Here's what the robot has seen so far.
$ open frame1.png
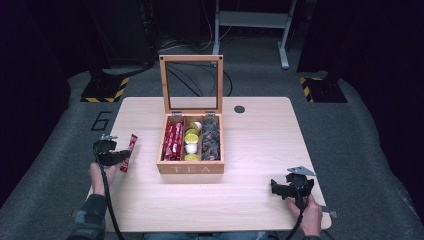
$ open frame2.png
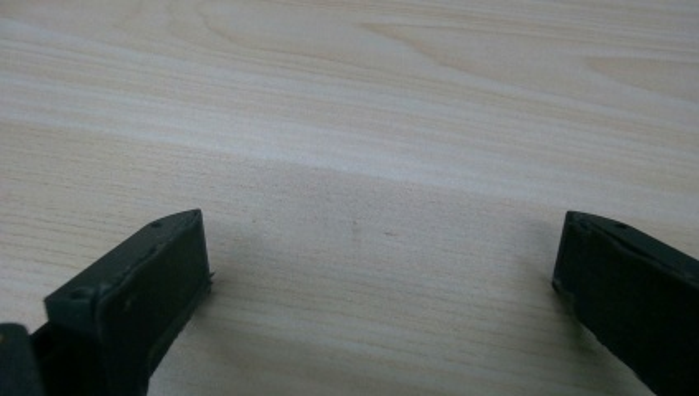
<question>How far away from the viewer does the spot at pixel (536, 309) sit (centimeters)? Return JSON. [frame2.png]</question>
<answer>{"result_cm": 11.2}</answer>
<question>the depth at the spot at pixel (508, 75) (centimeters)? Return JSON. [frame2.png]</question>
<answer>{"result_cm": 15.2}</answer>
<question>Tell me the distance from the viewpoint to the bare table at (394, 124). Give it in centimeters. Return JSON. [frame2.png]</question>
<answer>{"result_cm": 14.1}</answer>
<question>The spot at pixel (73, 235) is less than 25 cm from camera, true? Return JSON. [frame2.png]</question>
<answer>{"result": true}</answer>
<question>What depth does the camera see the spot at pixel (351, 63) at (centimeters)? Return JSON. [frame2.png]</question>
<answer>{"result_cm": 15.4}</answer>
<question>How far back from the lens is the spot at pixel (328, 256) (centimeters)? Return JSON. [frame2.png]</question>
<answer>{"result_cm": 11.9}</answer>
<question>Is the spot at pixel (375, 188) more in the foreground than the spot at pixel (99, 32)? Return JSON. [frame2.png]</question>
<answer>{"result": true}</answer>
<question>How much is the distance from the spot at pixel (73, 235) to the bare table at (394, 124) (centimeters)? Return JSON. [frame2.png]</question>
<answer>{"result_cm": 12.1}</answer>
